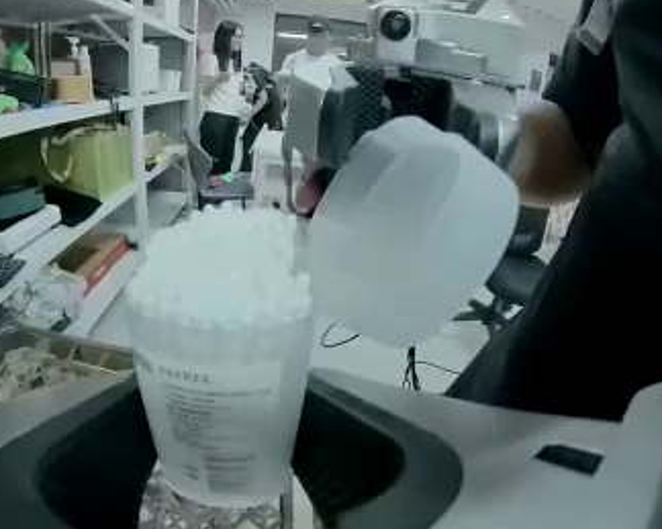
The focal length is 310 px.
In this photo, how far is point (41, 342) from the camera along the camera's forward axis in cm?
40.4

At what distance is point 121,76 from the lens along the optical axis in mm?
1072

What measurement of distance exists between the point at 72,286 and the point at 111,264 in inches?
27.34

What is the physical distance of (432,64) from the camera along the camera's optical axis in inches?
5.82

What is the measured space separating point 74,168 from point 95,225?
665mm

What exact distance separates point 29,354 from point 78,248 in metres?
1.102

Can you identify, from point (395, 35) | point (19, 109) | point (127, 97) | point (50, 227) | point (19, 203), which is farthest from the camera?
point (127, 97)

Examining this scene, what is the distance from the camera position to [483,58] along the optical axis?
5.70 inches

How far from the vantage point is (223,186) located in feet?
6.109

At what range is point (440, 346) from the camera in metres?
1.714

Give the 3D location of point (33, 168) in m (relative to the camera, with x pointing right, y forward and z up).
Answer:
(-1.159, 0.808, 0.364)

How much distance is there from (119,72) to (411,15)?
1585 millimetres

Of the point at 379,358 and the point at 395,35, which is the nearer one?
the point at 395,35

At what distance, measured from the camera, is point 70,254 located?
1.130 meters

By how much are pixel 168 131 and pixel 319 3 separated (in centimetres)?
452.0

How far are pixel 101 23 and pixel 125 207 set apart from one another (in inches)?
45.79

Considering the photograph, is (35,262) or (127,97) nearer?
(35,262)

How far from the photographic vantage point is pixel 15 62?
0.514 metres

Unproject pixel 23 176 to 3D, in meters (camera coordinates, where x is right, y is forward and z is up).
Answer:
(-1.237, 0.815, 0.337)

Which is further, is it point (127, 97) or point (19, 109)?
point (127, 97)

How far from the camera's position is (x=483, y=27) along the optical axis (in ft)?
0.466

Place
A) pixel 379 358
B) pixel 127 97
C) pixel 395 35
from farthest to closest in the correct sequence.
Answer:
1. pixel 379 358
2. pixel 127 97
3. pixel 395 35

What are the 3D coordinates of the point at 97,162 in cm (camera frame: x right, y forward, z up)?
(-85.6, 88.3, 37.5)
